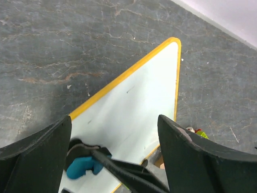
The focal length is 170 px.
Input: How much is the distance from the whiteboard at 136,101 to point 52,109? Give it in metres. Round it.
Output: ~0.20 metres
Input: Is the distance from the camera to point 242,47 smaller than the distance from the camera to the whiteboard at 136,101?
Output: No.
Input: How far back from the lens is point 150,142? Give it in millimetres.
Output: About 389 millimetres.
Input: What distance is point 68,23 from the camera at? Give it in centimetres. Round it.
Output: Looks like 38 centimetres.
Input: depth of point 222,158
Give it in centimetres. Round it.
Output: Somewhere near 6 centimetres.
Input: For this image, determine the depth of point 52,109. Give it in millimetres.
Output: Close to 358 millimetres.
